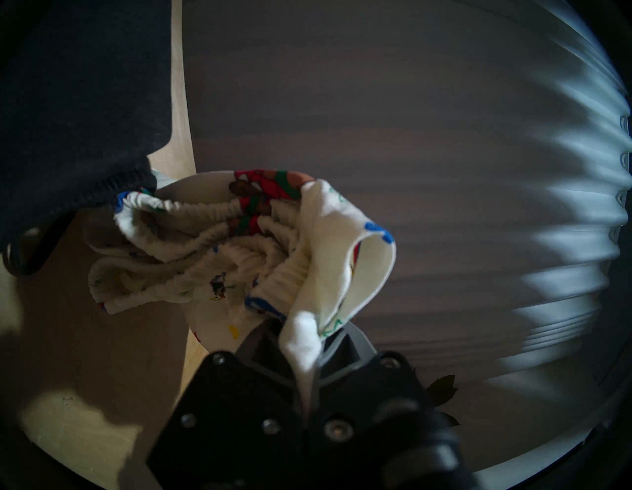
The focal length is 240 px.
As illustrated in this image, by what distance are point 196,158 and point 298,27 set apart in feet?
1.791

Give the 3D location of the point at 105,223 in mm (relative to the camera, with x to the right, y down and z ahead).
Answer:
(-133, -13, 139)

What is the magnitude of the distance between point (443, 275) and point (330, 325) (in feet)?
3.450

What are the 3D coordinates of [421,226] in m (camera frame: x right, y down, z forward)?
(0.425, -0.066, 0.903)

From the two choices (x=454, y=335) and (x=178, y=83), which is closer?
(x=178, y=83)

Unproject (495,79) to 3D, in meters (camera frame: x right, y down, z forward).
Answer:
(0.665, -0.589, 0.703)

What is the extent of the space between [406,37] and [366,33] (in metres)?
0.133

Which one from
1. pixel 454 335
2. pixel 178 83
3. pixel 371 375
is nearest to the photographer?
pixel 371 375

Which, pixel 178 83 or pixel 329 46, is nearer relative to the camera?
pixel 178 83

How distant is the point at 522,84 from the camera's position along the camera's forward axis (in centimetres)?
70.1

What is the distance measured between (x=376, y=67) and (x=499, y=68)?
47.4 cm

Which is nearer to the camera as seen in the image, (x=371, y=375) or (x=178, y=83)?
(x=371, y=375)

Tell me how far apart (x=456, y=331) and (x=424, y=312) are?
0.240 metres

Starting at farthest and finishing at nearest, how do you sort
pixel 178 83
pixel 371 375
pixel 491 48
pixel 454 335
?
pixel 454 335 > pixel 491 48 > pixel 178 83 > pixel 371 375

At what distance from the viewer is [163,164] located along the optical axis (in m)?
0.263

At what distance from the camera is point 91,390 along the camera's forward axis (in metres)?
0.146

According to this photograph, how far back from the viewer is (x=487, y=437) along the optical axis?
988mm

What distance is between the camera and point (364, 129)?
785 mm

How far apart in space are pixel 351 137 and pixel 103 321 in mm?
813

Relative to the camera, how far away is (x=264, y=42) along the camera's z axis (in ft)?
2.206

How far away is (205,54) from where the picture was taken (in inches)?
26.74

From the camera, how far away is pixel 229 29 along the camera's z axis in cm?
64.9

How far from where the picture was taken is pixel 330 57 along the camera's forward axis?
0.696m
